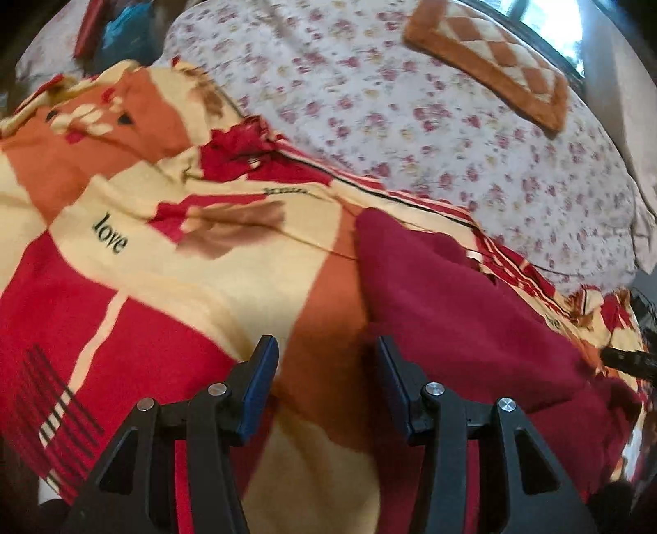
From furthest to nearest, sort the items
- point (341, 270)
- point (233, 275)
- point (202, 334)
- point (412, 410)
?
point (341, 270), point (233, 275), point (202, 334), point (412, 410)

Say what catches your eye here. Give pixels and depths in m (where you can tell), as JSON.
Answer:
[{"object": "flowered sheet", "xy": [411, 107], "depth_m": 0.357}, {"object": "dark red garment", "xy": [460, 312], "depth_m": 0.174}, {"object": "orange checked cushion", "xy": [493, 62]}, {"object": "patterned blanket", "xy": [173, 288], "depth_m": 0.143}]

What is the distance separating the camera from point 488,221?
0.390 meters

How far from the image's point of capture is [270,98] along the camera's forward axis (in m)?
0.357

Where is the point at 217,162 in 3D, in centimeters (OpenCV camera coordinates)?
(-15.3, -15.7, 29.9)

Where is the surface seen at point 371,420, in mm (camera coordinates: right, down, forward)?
(25, 84, 128)

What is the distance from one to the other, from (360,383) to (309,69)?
0.496 metres

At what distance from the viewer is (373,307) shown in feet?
0.607

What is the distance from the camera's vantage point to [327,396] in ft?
0.430

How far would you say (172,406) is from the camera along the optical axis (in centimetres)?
6.9

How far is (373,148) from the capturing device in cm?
37.6

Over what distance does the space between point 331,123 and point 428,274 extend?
1.045ft

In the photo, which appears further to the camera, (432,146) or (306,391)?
(432,146)

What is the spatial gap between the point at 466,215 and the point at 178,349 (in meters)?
0.442

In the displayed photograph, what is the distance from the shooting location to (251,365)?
0.090m

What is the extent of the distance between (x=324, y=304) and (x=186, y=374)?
0.107 metres

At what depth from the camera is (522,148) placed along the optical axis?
1.140 feet
